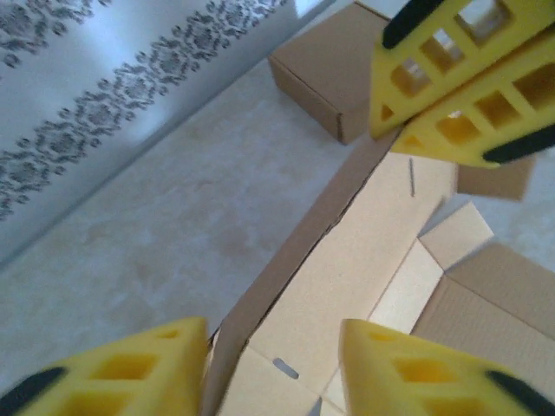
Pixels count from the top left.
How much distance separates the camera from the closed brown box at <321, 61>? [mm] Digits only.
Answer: 432
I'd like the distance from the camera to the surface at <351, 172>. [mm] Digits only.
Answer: 116
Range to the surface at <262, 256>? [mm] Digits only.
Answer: 378
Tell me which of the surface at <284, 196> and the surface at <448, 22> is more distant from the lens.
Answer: surface at <284, 196>
